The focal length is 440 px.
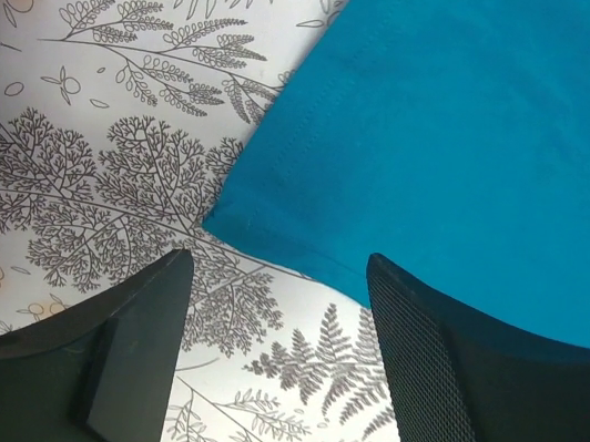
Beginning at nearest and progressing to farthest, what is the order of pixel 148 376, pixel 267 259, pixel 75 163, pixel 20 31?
pixel 148 376
pixel 20 31
pixel 75 163
pixel 267 259

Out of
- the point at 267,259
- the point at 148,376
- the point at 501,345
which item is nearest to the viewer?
the point at 501,345

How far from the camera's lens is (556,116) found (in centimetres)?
17.3

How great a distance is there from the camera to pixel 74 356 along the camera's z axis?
67 mm

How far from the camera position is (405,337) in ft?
0.338

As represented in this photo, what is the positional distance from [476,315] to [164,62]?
12.6 cm

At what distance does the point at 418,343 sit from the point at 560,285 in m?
0.152

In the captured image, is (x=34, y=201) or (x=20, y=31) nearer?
(x=20, y=31)

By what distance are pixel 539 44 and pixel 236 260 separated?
14.4cm

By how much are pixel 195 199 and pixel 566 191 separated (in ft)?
0.510

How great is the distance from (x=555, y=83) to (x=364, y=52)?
0.250 feet

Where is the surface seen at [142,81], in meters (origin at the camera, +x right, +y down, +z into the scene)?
(-0.054, -0.050, 0.151)

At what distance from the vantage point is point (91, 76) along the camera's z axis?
0.488 ft

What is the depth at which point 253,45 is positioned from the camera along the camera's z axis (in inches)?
5.93

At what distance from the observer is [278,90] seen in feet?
0.518

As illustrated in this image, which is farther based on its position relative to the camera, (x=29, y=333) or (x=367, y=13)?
(x=367, y=13)

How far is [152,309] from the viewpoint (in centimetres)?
10.4

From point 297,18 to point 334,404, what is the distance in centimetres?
18.3

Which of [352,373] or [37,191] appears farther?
[352,373]

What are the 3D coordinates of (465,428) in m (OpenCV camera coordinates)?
(0.027, 0.033, 0.071)

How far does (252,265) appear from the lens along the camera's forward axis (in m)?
0.187

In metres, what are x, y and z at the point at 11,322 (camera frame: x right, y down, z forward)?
(-0.124, 0.045, 0.186)

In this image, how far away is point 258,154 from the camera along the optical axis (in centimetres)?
16.7
